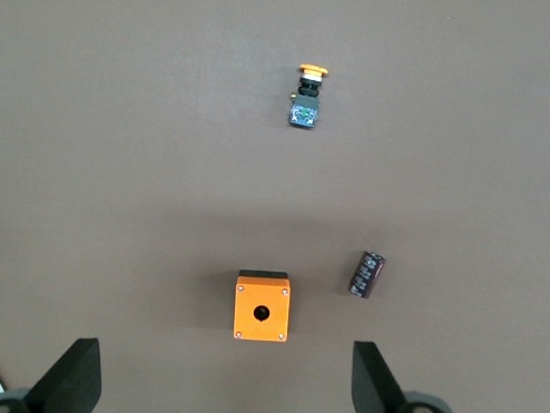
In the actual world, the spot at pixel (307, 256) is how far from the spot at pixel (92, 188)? 32.3 cm
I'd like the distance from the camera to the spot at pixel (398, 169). 60.7 cm
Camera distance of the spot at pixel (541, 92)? 59.2 cm
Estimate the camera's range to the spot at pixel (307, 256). 62.7 cm
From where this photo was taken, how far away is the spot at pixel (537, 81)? 58.9 cm
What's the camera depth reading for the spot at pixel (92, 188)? 60.4 cm
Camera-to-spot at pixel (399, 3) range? 56.8 cm
